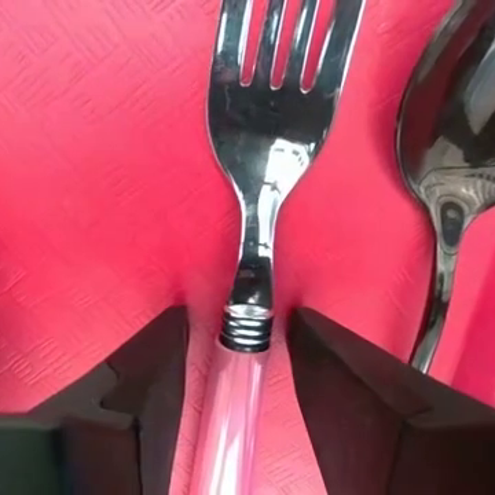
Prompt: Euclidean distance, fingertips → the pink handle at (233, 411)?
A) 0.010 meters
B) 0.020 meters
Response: B) 0.020 meters

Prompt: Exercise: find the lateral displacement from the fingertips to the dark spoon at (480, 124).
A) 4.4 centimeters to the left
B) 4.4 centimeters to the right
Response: B) 4.4 centimeters to the right

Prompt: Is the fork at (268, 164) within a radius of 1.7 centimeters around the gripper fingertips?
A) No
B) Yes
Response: A) No

